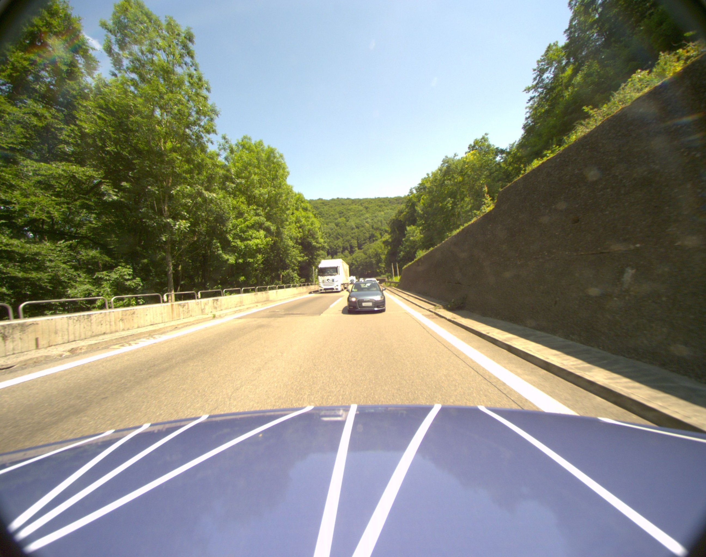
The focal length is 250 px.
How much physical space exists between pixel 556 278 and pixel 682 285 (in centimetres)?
216

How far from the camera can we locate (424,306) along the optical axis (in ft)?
39.3

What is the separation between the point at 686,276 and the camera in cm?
326

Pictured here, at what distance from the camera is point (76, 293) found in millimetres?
11338

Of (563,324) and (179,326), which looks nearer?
(563,324)

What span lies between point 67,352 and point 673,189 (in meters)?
12.3

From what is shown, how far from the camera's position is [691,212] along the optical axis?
338 cm

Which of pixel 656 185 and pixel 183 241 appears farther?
pixel 183 241

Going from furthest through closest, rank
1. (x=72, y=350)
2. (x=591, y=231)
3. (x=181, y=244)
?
(x=181, y=244) → (x=72, y=350) → (x=591, y=231)

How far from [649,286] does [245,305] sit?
54.0ft

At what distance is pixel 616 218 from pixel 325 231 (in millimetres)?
43653

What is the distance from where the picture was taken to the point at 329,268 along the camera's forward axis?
28.5m

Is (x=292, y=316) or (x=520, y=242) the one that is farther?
(x=292, y=316)

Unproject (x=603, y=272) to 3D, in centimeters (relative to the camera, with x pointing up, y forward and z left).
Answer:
(15, 441, -443)

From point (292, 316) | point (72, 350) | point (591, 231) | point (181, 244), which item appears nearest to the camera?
point (591, 231)

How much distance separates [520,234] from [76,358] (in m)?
11.9

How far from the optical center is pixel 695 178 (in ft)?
11.3

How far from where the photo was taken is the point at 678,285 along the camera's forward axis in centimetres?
331

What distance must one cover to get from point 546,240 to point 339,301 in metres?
13.6

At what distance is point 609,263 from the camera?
14.4ft

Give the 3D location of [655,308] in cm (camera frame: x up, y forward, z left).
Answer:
(-38, 352, -427)

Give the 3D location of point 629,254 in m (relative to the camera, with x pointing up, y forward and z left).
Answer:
(0.44, 4.07, -4.52)

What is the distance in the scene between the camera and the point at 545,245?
6.11 meters
